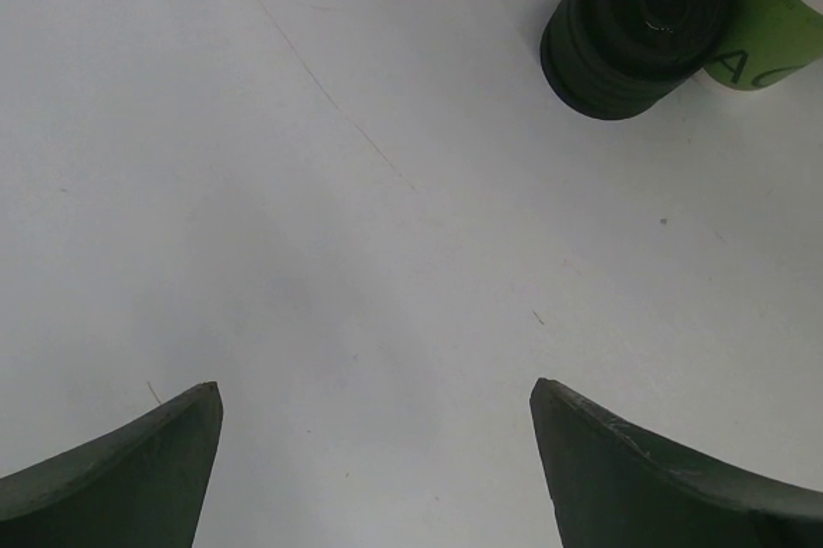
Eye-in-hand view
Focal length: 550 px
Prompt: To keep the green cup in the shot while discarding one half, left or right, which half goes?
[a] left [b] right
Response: [a]

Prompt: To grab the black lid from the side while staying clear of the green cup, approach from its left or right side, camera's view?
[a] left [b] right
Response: [a]

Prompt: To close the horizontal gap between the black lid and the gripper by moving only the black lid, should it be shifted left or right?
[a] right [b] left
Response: [b]

